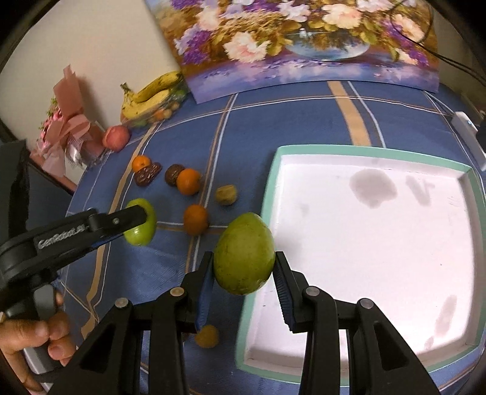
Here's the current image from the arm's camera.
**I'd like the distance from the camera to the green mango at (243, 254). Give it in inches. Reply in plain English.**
Looking through the camera, the green mango at (243, 254) is about 3.7 inches away.

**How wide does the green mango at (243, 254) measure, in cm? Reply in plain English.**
For the green mango at (243, 254), the width is 3.5 centimetres.

